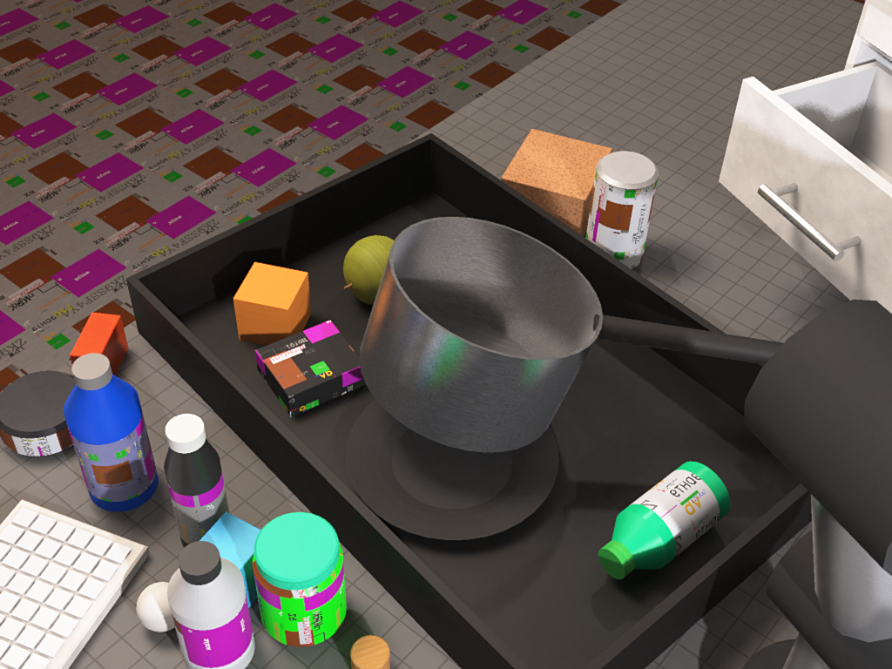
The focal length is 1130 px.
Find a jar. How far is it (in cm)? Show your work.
Pixel: (300, 578)
Edge pixels: (294, 512), (303, 645)
Apparent size = √((303 − 294)² + (645 − 512)²) = 133 px
True size ≈ 11.0 cm
Depth = focal length × true size ÷ apparent size = 1130 × 11.0 ÷ 133 = 93.5 cm
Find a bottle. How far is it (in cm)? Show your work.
Pixel: (665, 520)
Edge pixels: (604, 569), (719, 478)
Apparent size = √((719 − 604)² + (569 − 478)²) = 147 px
True size ≈ 12.9 cm
Depth = focal length × true size ÷ apparent size = 1130 × 12.9 ÷ 147 = 99.2 cm
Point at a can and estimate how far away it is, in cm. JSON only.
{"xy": [36, 414], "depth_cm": 104.6}
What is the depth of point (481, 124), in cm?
146.5
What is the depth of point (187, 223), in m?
2.251
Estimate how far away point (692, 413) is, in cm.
111.0
